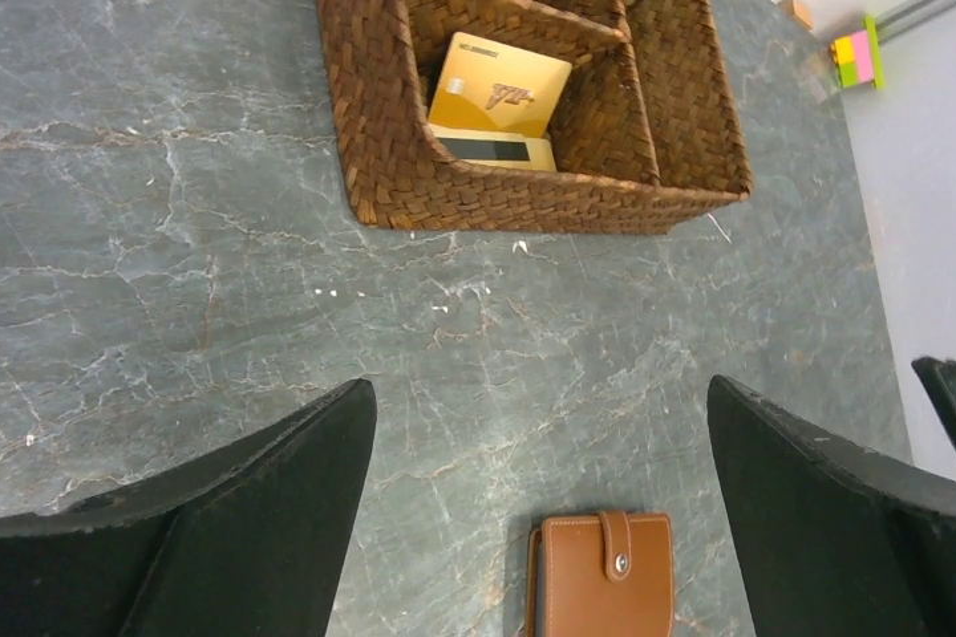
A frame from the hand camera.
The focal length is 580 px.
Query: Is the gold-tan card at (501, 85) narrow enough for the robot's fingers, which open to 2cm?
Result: Nope.
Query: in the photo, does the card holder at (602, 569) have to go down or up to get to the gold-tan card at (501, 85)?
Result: up
